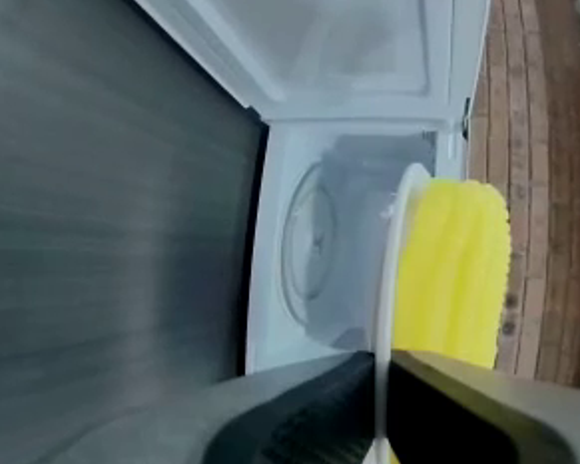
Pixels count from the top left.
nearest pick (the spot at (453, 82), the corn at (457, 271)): The corn at (457, 271)
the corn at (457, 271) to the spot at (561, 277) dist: 75.2 centimetres
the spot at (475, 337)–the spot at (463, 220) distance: 5.3 centimetres
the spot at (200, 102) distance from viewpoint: 28.9 centimetres
